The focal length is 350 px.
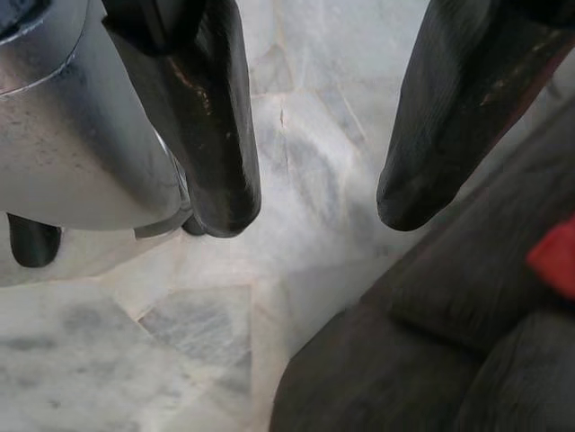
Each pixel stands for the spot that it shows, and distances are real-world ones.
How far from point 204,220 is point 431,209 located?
0.185 ft

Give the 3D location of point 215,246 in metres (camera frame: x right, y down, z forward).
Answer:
(-0.127, 0.046, 0.603)

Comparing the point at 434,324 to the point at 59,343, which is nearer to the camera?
the point at 434,324

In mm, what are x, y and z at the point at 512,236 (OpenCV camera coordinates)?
(177, 14, 279)

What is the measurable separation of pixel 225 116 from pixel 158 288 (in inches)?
22.82

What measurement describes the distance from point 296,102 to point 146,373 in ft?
1.738

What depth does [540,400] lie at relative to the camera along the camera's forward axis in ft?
0.478

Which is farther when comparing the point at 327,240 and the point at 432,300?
the point at 327,240

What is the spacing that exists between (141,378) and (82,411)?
0.332 feet

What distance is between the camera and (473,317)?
25.4cm

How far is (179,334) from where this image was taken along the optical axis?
0.583m

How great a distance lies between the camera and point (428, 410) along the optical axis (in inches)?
9.17

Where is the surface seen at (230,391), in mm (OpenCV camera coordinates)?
(-99, 287, 588)

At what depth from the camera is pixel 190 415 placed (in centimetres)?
57.6

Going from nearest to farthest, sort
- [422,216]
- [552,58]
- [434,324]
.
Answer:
[552,58], [422,216], [434,324]

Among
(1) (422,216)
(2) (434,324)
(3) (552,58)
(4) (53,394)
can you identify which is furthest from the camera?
(4) (53,394)

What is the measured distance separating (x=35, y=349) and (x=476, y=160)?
2.256ft

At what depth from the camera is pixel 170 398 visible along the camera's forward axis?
574 mm

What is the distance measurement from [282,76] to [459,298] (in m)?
0.512

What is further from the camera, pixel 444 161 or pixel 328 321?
pixel 328 321

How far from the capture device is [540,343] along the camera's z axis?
175 millimetres

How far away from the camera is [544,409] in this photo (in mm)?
142

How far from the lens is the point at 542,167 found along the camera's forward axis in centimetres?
34.0
